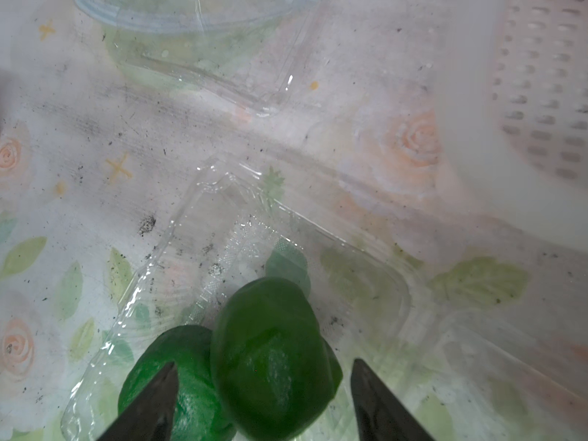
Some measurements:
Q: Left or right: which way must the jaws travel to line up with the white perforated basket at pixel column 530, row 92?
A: From what I can see, right.
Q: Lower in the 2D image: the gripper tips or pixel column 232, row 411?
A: Pixel column 232, row 411 is lower in the 2D image.
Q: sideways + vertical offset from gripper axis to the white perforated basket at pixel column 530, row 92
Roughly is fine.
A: Shift 16 cm to the right and 9 cm up.
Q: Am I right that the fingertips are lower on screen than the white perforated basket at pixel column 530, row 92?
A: Yes.
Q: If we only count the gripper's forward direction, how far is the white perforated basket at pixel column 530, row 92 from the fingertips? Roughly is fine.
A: Looks like 11 cm.
